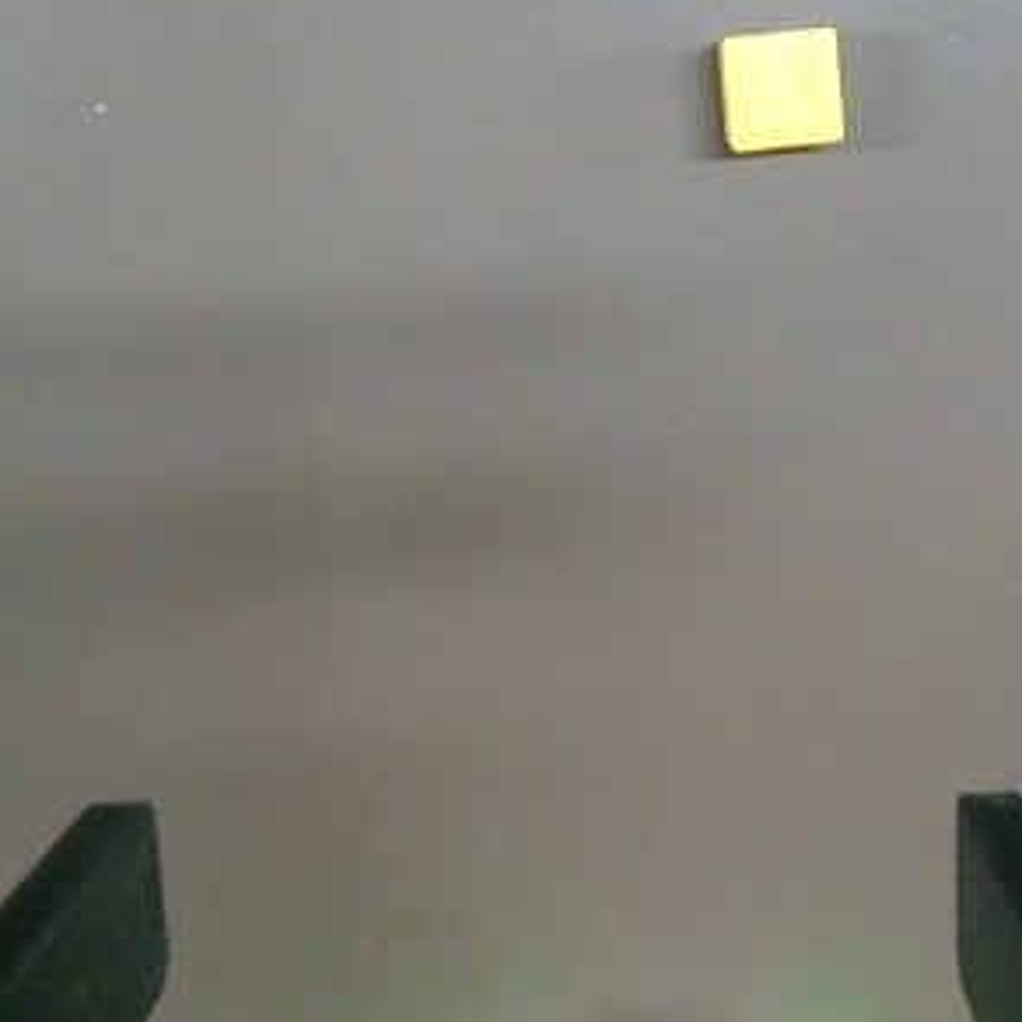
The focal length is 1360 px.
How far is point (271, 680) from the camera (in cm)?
70.1
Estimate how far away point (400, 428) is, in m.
0.674
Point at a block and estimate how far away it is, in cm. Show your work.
Pixel: (775, 78)
Edge pixels: (777, 31), (786, 150)
Span in pixels = √((786 − 777)² + (150 − 31)²) = 119 px
Physical span ≈ 5.2 cm
Depth = focal length × physical span ÷ span in pixels = 1360 × 5.2 ÷ 119 = 59.4 cm
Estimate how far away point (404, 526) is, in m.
0.684
